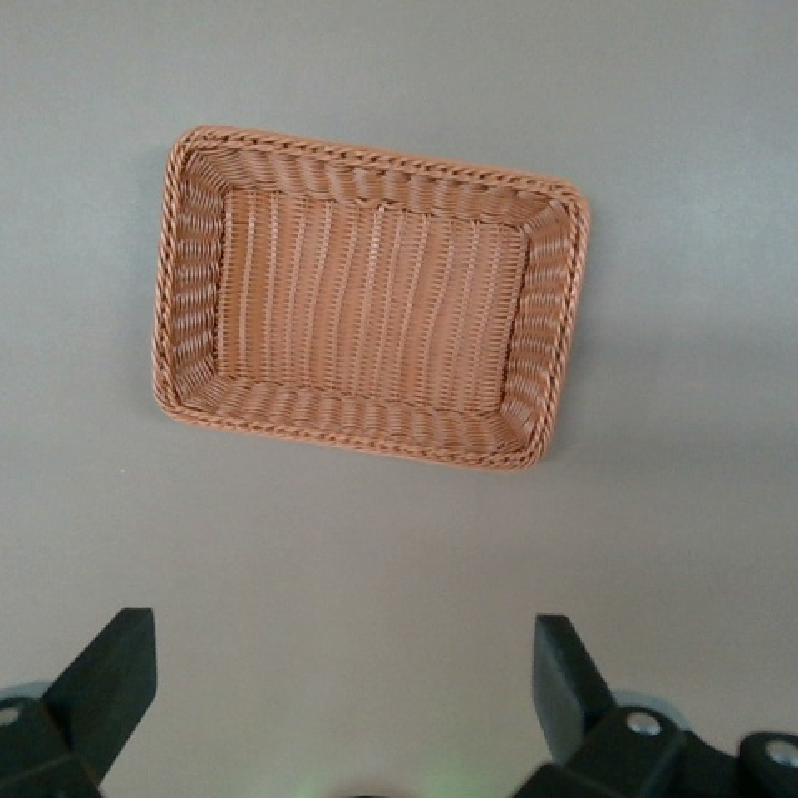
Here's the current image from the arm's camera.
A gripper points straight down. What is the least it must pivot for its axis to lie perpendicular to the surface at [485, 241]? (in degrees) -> 1
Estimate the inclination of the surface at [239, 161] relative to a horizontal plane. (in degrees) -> 65
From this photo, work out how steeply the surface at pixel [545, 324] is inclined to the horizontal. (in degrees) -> 67
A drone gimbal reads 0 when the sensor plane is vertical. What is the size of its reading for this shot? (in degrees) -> 79
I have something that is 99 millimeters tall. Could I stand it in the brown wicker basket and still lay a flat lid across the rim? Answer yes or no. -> no
